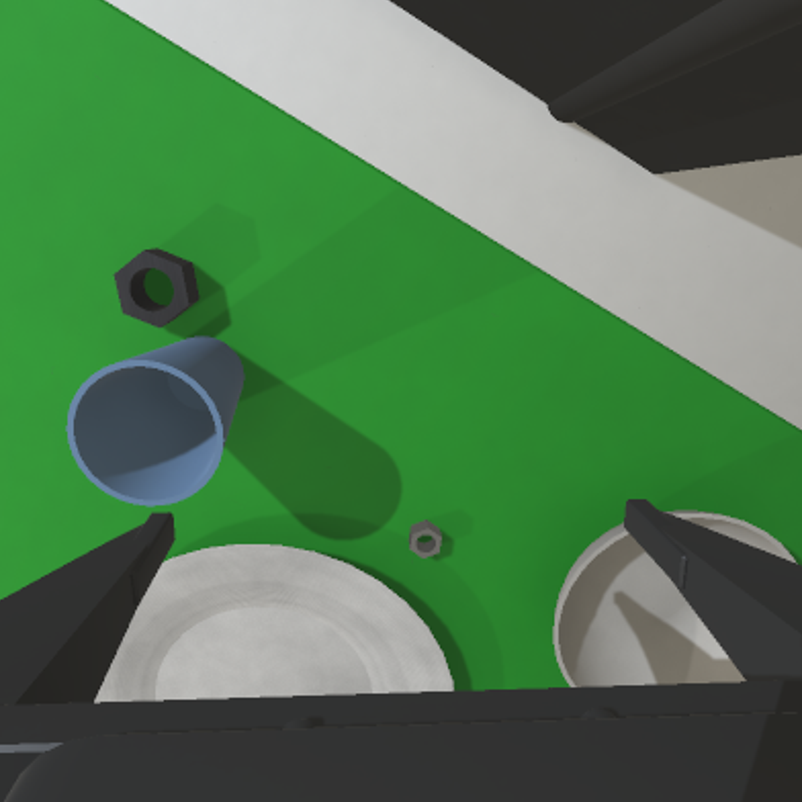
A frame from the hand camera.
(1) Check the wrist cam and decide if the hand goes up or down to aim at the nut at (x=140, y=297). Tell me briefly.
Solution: Go up to aim at the nut at (x=140, y=297).
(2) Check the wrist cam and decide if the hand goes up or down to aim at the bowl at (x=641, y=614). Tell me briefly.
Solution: Go down to aim at the bowl at (x=641, y=614).
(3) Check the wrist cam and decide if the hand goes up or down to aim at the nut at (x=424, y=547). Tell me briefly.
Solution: Go down to aim at the nut at (x=424, y=547).
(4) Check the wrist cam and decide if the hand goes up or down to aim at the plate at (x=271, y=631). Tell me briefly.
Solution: Go down to aim at the plate at (x=271, y=631).
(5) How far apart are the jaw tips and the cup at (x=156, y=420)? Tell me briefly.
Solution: That's about 8.5 inches.
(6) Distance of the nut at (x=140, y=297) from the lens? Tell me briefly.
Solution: Depth: 12.0 inches.
